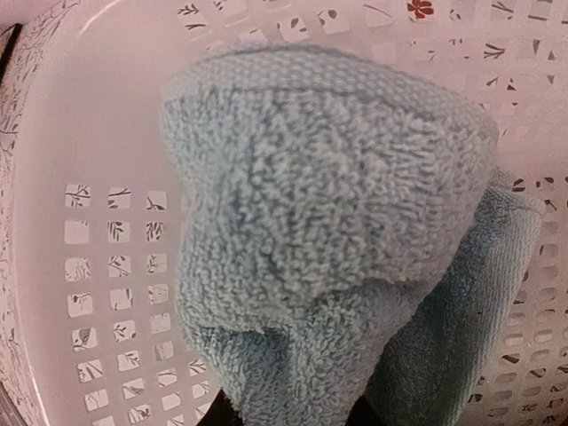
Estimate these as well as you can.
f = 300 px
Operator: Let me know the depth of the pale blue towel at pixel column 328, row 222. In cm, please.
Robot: 6.0
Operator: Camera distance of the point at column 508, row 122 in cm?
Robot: 10.8
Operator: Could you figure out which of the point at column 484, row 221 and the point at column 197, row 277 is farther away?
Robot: point at column 484, row 221
